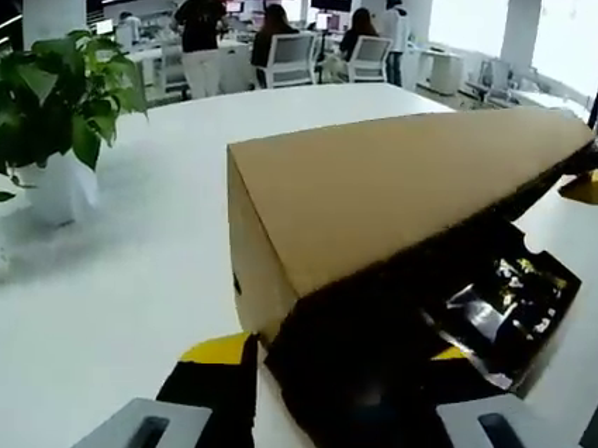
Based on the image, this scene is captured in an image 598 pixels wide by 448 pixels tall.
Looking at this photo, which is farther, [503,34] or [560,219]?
[503,34]

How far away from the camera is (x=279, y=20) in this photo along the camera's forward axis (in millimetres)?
2159

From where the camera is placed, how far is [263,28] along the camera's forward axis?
218.7 cm

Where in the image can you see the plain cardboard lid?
(405, 189)

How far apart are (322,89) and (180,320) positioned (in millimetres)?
962

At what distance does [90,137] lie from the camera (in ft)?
0.971

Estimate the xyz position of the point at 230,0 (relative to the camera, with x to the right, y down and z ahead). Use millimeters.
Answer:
(-1625, -4768, 5011)

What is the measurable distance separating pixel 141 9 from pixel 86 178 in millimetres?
6834

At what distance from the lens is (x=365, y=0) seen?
539.3cm

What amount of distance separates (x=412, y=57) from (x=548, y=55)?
2.323 metres

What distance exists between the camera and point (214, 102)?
0.878 m

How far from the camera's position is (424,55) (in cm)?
384.8

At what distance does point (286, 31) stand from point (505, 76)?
322.9 centimetres

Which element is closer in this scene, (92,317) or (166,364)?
(166,364)

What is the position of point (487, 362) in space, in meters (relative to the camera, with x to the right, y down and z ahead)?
(0.139, 0.109, 0.175)

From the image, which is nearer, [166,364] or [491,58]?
[166,364]

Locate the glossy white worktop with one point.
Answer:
(73, 303)

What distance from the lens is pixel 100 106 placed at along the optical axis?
0.348 m

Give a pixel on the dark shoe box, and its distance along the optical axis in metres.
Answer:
(484, 310), 0.214 metres

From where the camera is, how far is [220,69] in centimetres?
263.2
